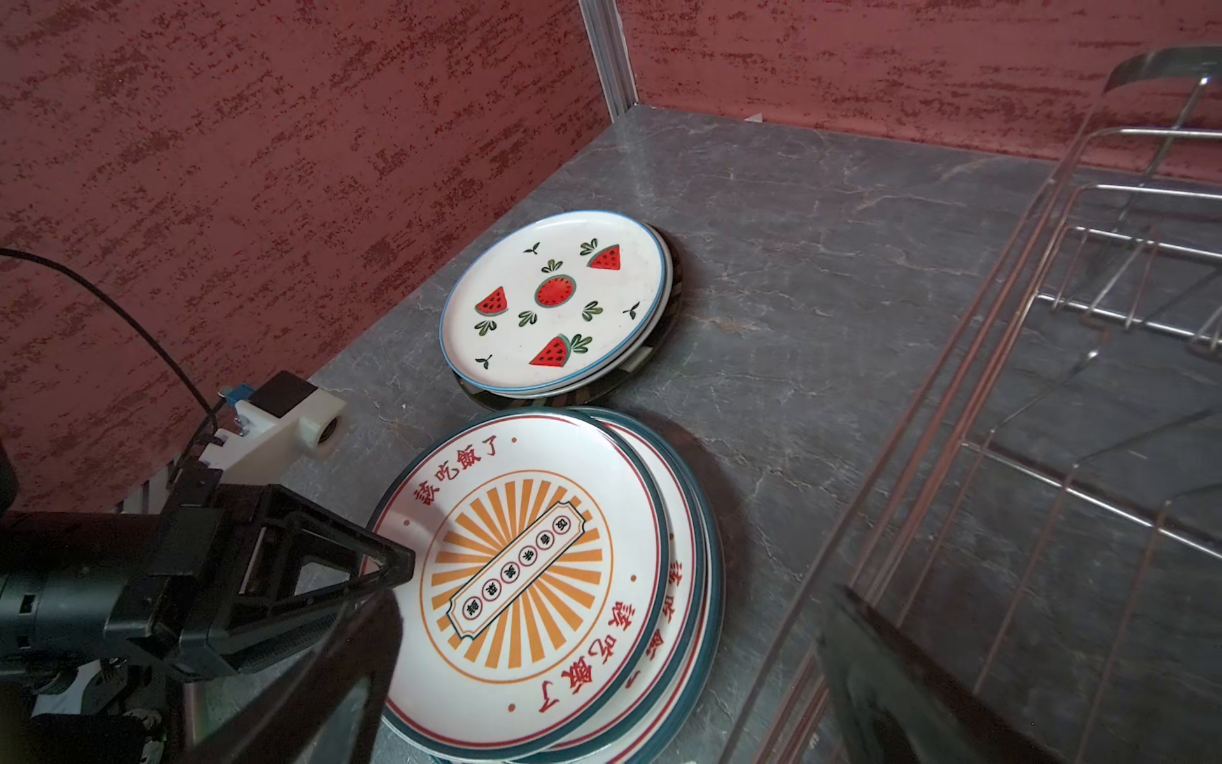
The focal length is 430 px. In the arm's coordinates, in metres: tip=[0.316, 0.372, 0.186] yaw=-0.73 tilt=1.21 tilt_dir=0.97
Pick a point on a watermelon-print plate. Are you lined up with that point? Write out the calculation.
Watermelon-print plate: pixel (554, 300)
Going straight down, the gripper lands at: (702, 696)
Offset right in the image ~ -0.087 m
Offset up in the image ~ 0.277 m
Image right, in the arm's axes = (cos(yaw), sin(yaw)) = (cos(-0.73), sin(-0.73)) = (0.745, -0.667)
Image up, in the arm's axes = (-sin(yaw), cos(yaw)) = (0.667, 0.745)
Move = offset right * image right + offset up * image up = -0.087 * (0.745, -0.667) + 0.277 * (0.667, 0.745) = (0.120, 0.264) m
Goal = tip + move = (0.316, 0.372) + (0.120, 0.264) = (0.436, 0.636) m
Distance to move = sqrt(0.120**2 + 0.264**2) = 0.290 m
Lined up (within 0.02 m)? 0.290 >= 0.02, so no
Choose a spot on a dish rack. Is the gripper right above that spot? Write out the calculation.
Dish rack: pixel (1025, 534)
Going straight down, the gripper lands at: (702, 696)
Offset right in the image ~ 0.167 m
Offset up in the image ~ 0.058 m
Image right, in the arm's axes = (cos(yaw), sin(yaw)) = (cos(-0.73), sin(-0.73)) = (0.745, -0.667)
Image up, in the arm's axes = (-sin(yaw), cos(yaw)) = (0.667, 0.745)
Move = offset right * image right + offset up * image up = 0.167 * (0.745, -0.667) + 0.058 * (0.667, 0.745) = (0.163, -0.068) m
Goal = tip + move = (0.316, 0.372) + (0.163, -0.068) = (0.479, 0.304) m
Distance to move = sqrt(0.163**2 + (-0.068)**2) = 0.177 m
Lined up (within 0.02 m)? 0.177 >= 0.02, so no
